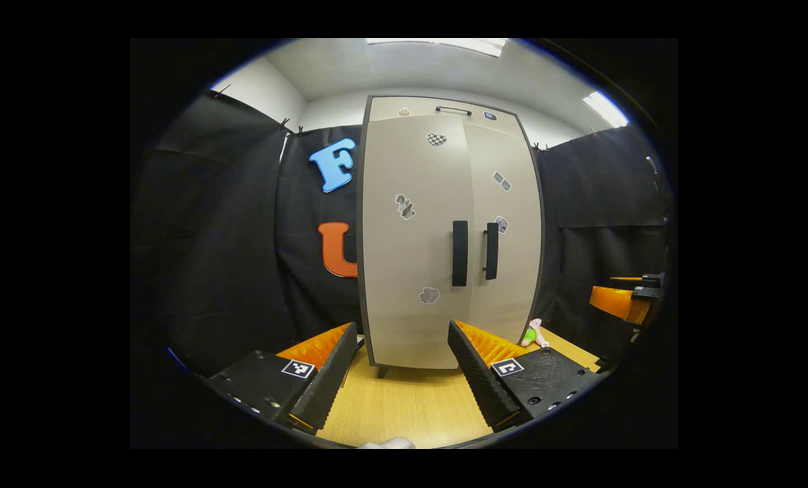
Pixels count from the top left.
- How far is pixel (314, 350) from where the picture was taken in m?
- Somewhere near 0.086 metres.
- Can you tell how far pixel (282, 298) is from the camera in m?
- Around 0.841 metres.
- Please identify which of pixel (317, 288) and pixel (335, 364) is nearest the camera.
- It's pixel (335, 364).
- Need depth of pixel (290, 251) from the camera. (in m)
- Around 0.903 metres.
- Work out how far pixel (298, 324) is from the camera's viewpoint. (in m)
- Pixel (298, 324) sits about 0.933 metres away.
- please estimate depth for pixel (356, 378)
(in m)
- Maybe 0.478 metres.
